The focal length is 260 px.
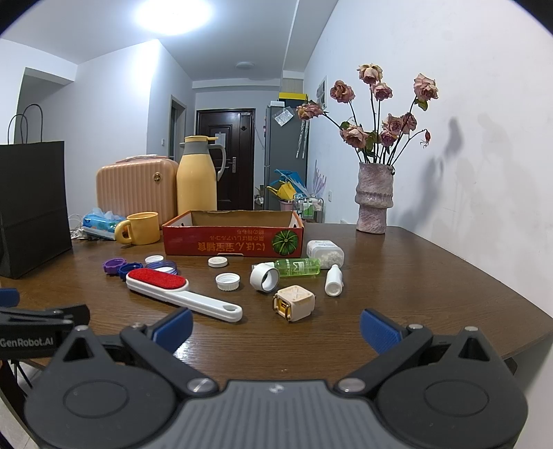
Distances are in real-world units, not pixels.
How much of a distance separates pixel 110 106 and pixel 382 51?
123.50 inches

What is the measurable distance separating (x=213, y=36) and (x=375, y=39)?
251.5 centimetres

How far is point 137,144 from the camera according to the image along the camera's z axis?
8.528 feet

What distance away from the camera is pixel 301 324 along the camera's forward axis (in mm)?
343

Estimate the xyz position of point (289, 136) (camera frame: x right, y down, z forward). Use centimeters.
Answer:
(15.6, -150.2, 317.4)

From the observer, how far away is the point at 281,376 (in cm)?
24.7

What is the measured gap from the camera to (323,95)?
2.222 meters

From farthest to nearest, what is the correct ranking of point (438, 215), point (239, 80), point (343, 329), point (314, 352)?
point (239, 80) → point (438, 215) → point (343, 329) → point (314, 352)

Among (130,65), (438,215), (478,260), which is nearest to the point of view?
(478,260)

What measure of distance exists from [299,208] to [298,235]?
1.866 m

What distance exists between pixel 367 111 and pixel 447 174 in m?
0.834

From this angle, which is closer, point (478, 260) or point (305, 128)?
point (478, 260)

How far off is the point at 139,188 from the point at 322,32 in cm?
275.1

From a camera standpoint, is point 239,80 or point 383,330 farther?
point 239,80

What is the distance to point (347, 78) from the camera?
5.051 ft

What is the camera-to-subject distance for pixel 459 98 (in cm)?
54.3

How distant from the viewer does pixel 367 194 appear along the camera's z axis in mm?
815

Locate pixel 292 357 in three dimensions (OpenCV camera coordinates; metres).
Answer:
(0.018, 0.124, 0.278)

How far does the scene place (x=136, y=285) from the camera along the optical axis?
38.5 cm

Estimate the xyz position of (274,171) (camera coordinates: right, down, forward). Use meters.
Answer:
(-0.044, -1.020, 3.253)

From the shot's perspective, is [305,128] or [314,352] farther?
[305,128]

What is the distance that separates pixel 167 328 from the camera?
101 millimetres

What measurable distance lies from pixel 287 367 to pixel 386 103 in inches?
50.41
